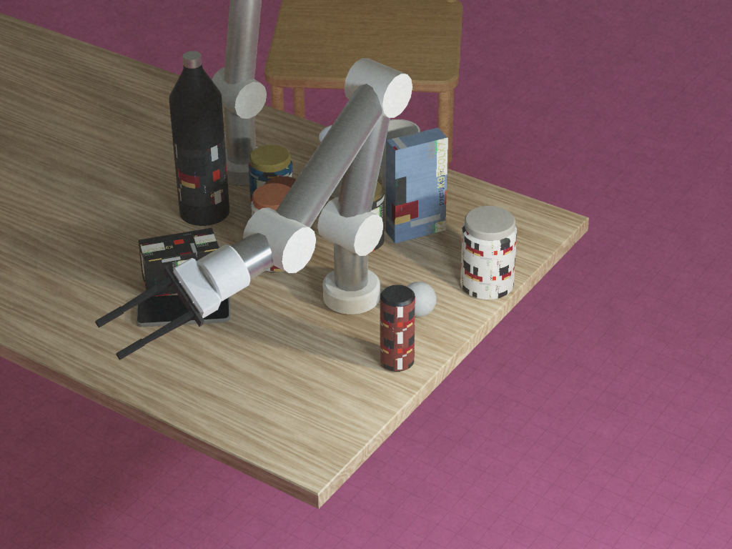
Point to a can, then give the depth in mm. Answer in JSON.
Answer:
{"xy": [397, 327], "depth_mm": 2439}

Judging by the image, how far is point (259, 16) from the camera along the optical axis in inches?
108.94

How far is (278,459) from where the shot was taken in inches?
92.15

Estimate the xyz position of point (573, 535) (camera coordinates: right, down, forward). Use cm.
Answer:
(40.0, 50.4, 312.3)

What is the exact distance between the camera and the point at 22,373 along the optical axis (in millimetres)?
3525

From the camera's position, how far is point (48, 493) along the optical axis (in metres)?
3.227

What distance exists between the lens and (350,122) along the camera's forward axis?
2.393 meters

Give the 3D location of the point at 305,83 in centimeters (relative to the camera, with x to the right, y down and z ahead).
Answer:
(-13.6, -42.7, 363.6)

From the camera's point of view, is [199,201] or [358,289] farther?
[199,201]

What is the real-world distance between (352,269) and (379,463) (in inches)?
32.05

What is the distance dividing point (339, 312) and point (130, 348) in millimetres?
493

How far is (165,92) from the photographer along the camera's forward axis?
318.2 cm

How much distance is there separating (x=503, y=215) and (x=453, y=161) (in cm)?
160.8

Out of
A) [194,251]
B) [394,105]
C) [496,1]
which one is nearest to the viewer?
[394,105]

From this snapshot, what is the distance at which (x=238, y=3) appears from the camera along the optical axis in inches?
107.82

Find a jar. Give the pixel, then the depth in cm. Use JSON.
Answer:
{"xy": [488, 252], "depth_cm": 257.5}

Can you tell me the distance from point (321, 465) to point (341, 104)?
7.299 ft

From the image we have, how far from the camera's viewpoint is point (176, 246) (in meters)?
2.637
